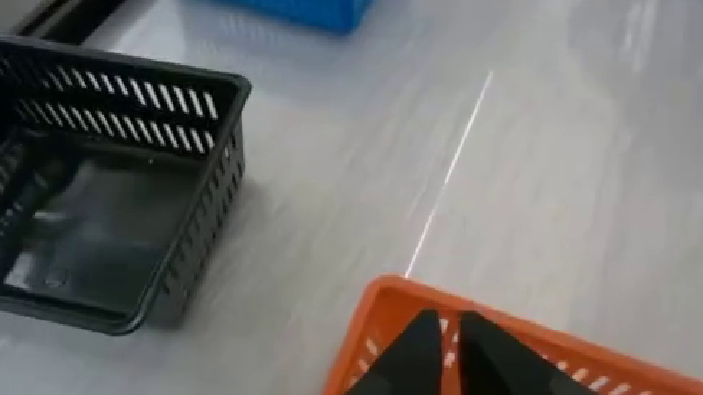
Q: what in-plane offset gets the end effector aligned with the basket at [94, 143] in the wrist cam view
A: Left 20.5 cm, then up 1.9 cm.
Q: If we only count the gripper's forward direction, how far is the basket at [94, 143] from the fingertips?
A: 19.4 cm.
